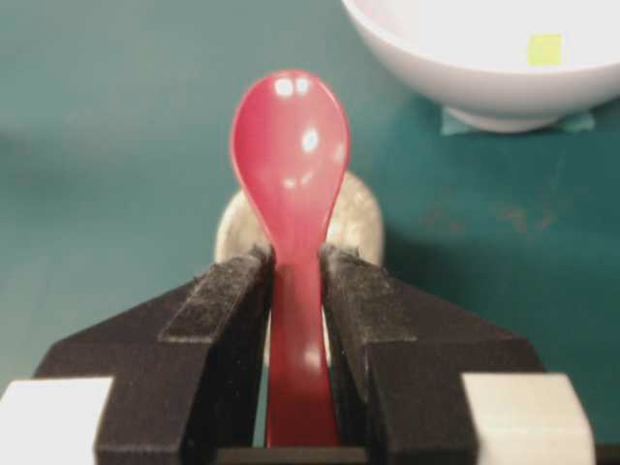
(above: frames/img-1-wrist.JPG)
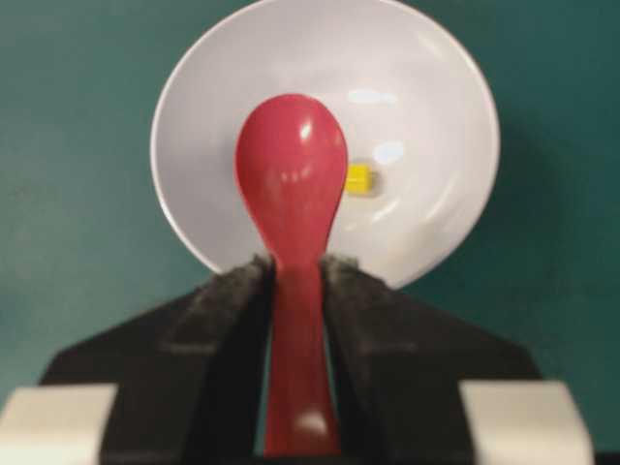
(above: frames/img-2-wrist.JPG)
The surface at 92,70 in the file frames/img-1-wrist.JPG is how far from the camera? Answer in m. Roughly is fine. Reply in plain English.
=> 0.35 meters from the camera.
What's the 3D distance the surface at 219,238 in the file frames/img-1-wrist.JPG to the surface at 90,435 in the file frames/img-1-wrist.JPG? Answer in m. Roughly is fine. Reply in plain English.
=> Roughly 0.17 meters.
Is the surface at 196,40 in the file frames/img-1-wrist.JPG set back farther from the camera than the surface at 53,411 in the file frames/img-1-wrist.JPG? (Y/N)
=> Y.
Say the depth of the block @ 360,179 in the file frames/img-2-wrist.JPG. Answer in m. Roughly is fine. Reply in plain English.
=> The camera is 0.31 meters from the block @ 360,179 in the file frames/img-2-wrist.JPG.
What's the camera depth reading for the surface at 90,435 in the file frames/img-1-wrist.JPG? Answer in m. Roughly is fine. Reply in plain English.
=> Estimated at 0.07 meters.
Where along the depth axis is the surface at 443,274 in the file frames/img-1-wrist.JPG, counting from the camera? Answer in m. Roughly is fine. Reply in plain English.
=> I'd say 0.24 meters.
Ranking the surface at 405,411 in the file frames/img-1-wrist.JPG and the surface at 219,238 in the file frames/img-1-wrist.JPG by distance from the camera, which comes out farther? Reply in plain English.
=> The surface at 219,238 in the file frames/img-1-wrist.JPG is further away.
